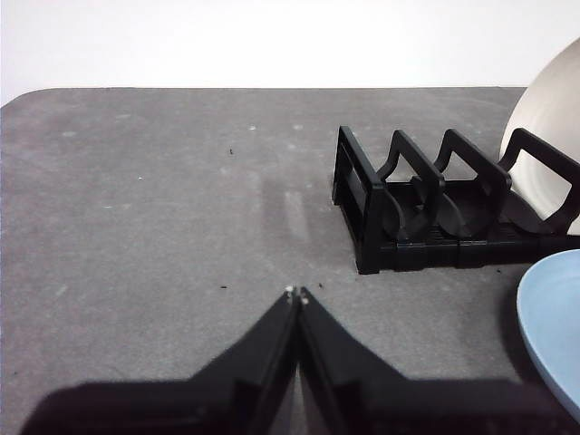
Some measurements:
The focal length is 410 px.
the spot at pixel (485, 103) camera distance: 0.710 meters.
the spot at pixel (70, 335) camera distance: 0.260 meters.
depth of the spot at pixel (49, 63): 0.694 meters.
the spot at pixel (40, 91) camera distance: 0.688 meters.
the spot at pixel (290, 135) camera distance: 0.563 meters.
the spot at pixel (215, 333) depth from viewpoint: 0.266 meters.
